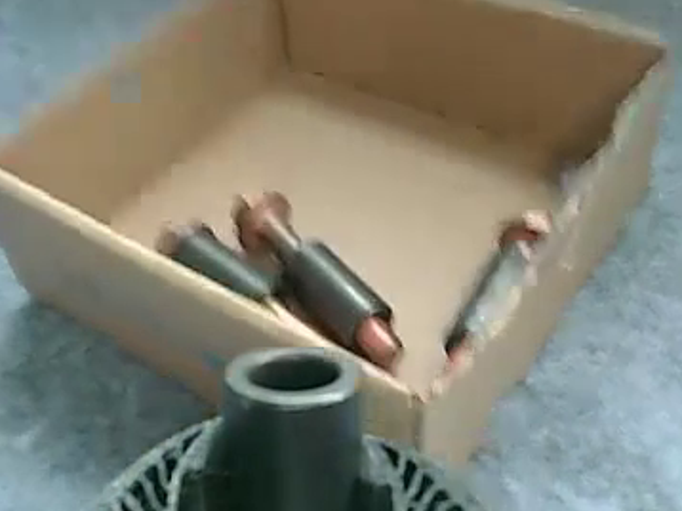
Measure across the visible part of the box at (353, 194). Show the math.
Real size ~ 17.6 cm
Edges: (35, 112), (600, 258)
Size in the image = sqrt((600 - 35)**2 + (258 - 112)**2) = 584 px
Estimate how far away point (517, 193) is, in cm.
29.2
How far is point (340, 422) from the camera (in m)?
0.11
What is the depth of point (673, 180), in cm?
29.3
